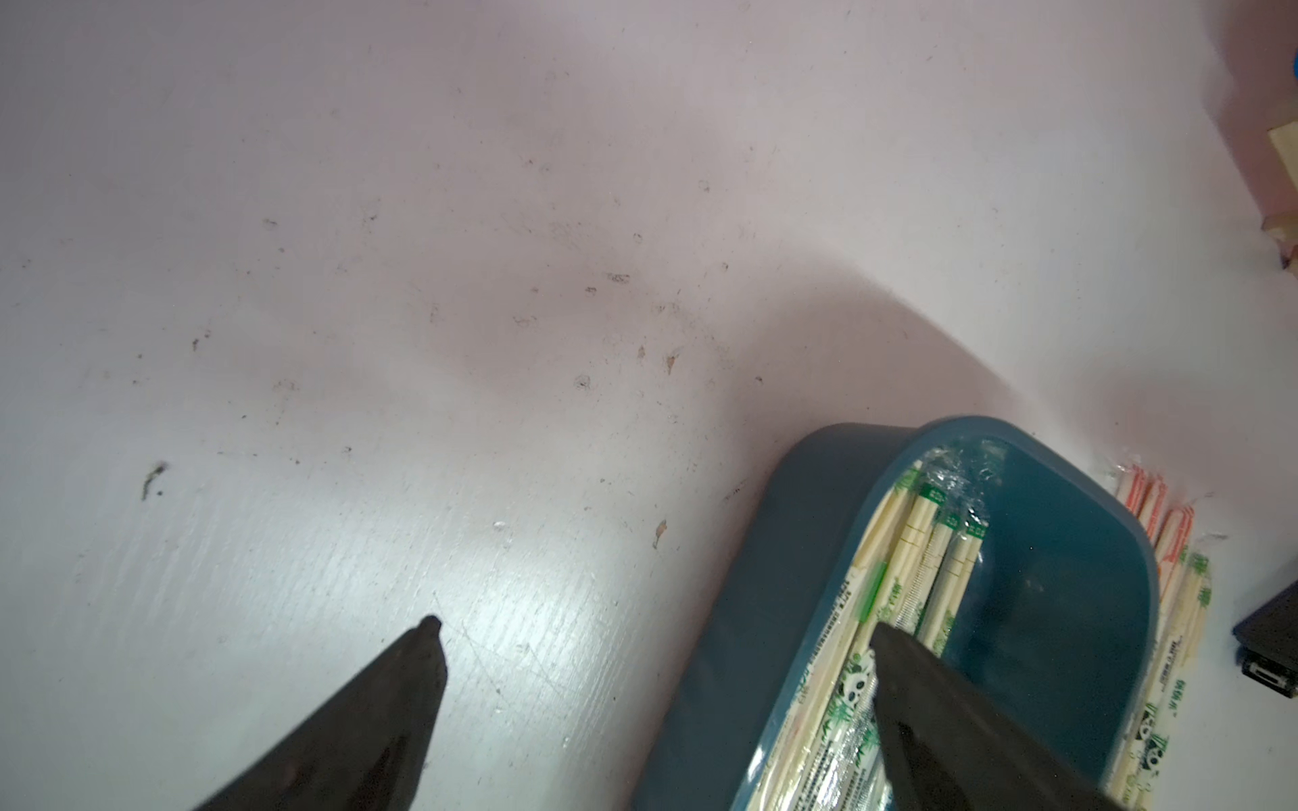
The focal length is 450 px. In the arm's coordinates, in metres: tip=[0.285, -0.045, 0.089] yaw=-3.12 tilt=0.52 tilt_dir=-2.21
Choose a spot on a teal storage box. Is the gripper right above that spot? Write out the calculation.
Teal storage box: at (1052, 637)
Spot straight below the gripper: (581, 532)
Gap right in the image: about 0.220 m
Gap up in the image: about -0.065 m
Image right, in the arm's axes = (cos(yaw), sin(yaw)) = (cos(-3.12), sin(-3.12)) = (-1.000, -0.022)
Image up, in the arm's axes = (-sin(yaw), cos(yaw)) = (0.022, -1.000)
Move = gap right * image right + gap up * image up = 0.220 * (-1.000, -0.022) + (-0.065) * (0.022, -1.000) = (-0.221, 0.060) m
Goal = tip + move = (0.285, -0.045) + (-0.221, 0.060) = (0.064, 0.015) m
Length of the move = sqrt((-0.221)^2 + 0.060^2) = 0.229 m
Lined up (within 0.02 m)? 0.229 >= 0.02, so no
